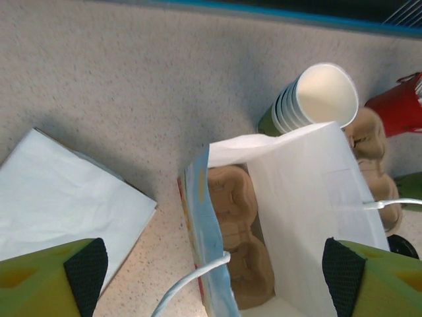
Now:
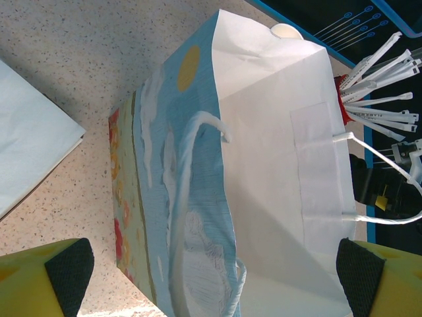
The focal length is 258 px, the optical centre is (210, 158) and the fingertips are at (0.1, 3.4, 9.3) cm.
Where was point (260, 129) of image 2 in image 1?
[300, 185]
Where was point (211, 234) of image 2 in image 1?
out of view
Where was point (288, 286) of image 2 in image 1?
out of view
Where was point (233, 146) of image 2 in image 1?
[281, 196]
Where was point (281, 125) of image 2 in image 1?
[316, 185]
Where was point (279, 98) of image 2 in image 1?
[309, 160]
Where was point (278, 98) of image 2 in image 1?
[308, 160]
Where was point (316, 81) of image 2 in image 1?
[337, 150]
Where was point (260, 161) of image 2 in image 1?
[306, 214]
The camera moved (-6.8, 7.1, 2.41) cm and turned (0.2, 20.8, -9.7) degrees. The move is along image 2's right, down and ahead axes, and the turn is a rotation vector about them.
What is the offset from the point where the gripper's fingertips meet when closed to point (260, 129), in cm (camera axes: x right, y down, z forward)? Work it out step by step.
In image 1: (300, 185)
Lens distortion: small
With the camera's turn undone = (300, 185) rotated by (-0.2, -20.8, 9.7) degrees = (198, 191)
Parallax in x = 198 - 260 = -62 px
Pixels from centre = 198 - 210 = -12 px
Depth = (focal length * move right - pixels from centre * move ahead) / parallax = (258 * (-6.8) - (-12) * 2.41) / (-62) = (-1754.4 - (-28.92)) / (-62) = -1725.48 / (-62) = 27.8 cm
Right of the camera = (x - centre x) * depth / focal length = (260 - 210) * 27.8 / 258 = 5.4 cm
Down from the camera = (y - centre y) * depth / focal length = (129 - 158) * 27.8 / 258 = -3.1 cm
From the fingertips = (right, down, depth) - fingertips = (5.4, -3.1, 27.8) - (0.1, 3.4, 9.3) = (5.3, -6.5, 18.5) cm
If I closed now, would that point be between the fingertips? no
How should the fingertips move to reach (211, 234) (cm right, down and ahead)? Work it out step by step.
In image 1: out of view, so can't triangulate
Depth by eye ~ 14.9 cm
Right of the camera = (x - centre x) * depth / focal length = (211 - 210) * 14.9 / 258 = 0.1 cm
Down from the camera = (y - centre y) * depth / focal length = (234 - 158) * 14.9 / 258 = 4.4 cm
From the fingertips = (right, down, depth) - fingertips = (0.1, 4.4, 14.9) - (0.1, 3.4, 9.3) = (0.0, 1.0, 5.6) cm
If I closed now, would that point be between the fingertips? no
